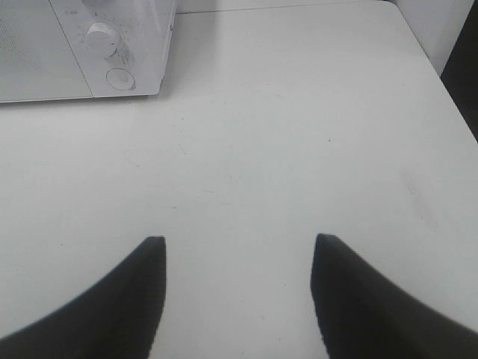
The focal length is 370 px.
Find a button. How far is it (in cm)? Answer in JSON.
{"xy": [120, 78], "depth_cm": 50.0}
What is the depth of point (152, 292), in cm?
10.2
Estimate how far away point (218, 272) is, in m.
0.372
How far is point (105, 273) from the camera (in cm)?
37.8
